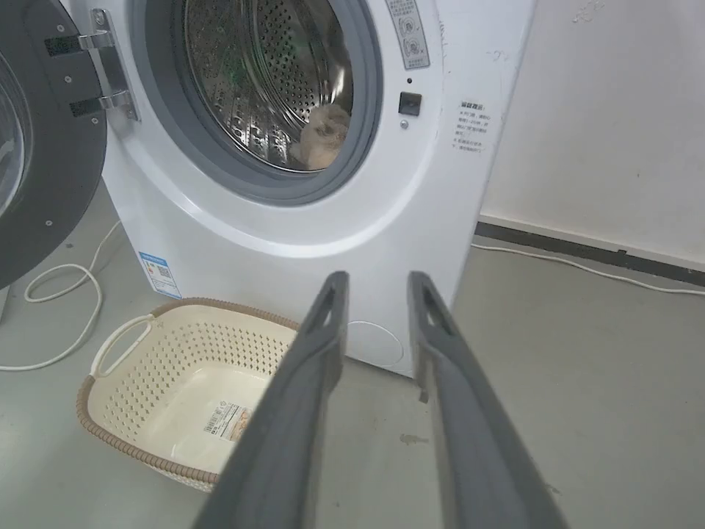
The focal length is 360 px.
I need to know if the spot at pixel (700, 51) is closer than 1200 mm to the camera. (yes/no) Yes.
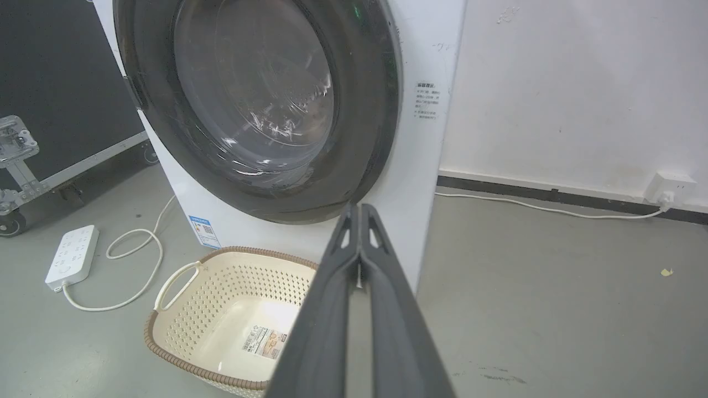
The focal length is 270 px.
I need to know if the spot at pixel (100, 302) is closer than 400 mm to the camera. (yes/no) No.
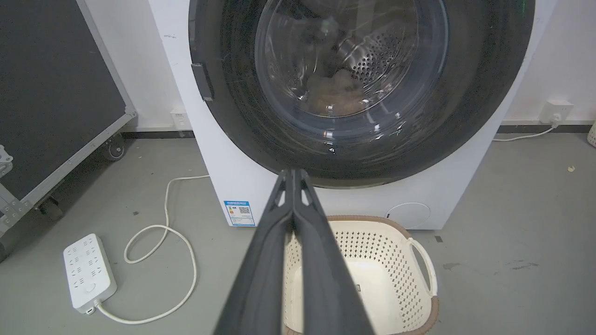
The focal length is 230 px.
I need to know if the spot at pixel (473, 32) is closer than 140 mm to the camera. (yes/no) No.
